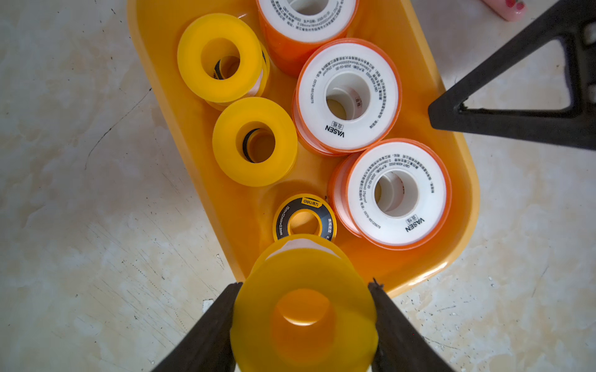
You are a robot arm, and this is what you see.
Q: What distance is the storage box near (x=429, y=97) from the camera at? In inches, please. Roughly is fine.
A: The distance between the lens and the storage box near (x=429, y=97) is 5 inches.
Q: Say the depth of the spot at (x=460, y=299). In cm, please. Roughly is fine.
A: From the viewpoint of this photo, the spot at (x=460, y=299) is 20 centimeters away.
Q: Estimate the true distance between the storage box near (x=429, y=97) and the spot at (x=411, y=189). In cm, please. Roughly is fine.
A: Between the storage box near (x=429, y=97) and the spot at (x=411, y=189), the distance is 6 centimeters.
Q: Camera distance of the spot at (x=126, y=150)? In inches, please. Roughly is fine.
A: The camera sees the spot at (x=126, y=150) at a depth of 7 inches.
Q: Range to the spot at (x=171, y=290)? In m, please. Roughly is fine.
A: From where the picture was taken, the spot at (x=171, y=290) is about 0.19 meters away.
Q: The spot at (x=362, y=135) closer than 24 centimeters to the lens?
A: Yes.
